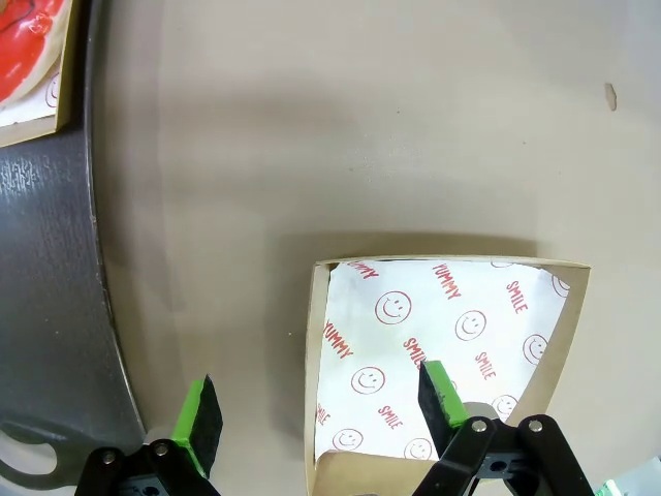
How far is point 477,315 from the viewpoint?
0.184 metres

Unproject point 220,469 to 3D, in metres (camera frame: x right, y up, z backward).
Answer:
(-0.067, -0.138, -0.208)

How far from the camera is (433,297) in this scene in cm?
18.0

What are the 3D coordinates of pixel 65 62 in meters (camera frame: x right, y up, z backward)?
(-0.099, 0.074, -0.105)

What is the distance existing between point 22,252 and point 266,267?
0.136 m

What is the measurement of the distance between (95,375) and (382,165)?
0.626 ft

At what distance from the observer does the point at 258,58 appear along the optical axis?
0.143m

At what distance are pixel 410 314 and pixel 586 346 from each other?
0.136m

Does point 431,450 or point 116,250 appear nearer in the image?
point 116,250

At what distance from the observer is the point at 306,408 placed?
16.5 cm

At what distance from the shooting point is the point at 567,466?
0.067 m

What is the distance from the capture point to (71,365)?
0.577ft

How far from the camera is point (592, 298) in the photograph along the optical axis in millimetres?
191

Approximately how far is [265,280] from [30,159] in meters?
0.136

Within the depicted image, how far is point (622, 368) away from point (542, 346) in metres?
0.119

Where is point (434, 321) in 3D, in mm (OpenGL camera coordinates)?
(56, -34, -184)

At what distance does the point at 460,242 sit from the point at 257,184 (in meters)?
0.099

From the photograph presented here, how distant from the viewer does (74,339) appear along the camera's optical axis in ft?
0.561

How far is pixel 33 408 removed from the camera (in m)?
0.186

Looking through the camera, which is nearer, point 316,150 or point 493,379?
point 316,150
